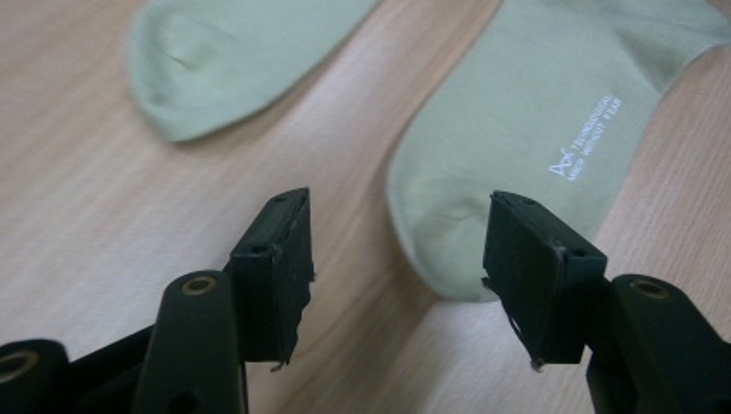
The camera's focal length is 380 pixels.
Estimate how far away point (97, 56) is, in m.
0.147
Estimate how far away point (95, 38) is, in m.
0.149
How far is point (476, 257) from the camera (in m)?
0.131
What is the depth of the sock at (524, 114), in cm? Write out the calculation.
Real size ≈ 7.8 cm
Endpoints: (457, 67), (621, 182)
Size in the image = sqrt((621 - 457)^2 + (182 - 67)^2) = 200 px
Distance = focal length * real size / size in the image = 380 * 7.8 / 200 = 14.8 cm
